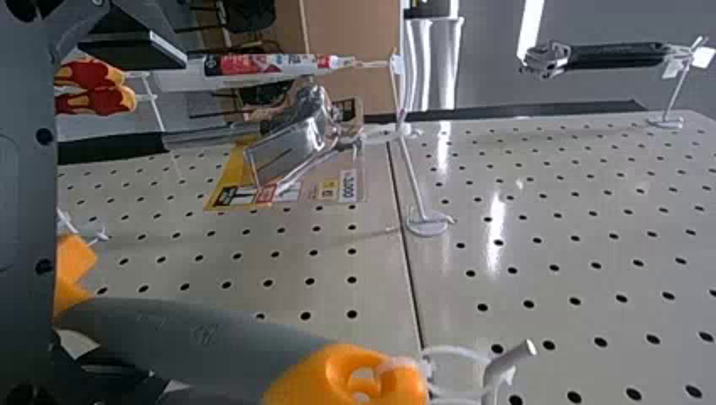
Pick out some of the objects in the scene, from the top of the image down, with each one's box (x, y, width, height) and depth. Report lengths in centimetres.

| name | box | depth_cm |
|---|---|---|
| white pegboard hook | [647, 35, 69, 95] | 39.3 |
| white pegboard hook | [385, 51, 69, 187] | 30.0 |
| red and yellow tool | [54, 57, 71, 32] | 38.4 |
| orange and gray handle tool | [56, 86, 81, 30] | 40.2 |

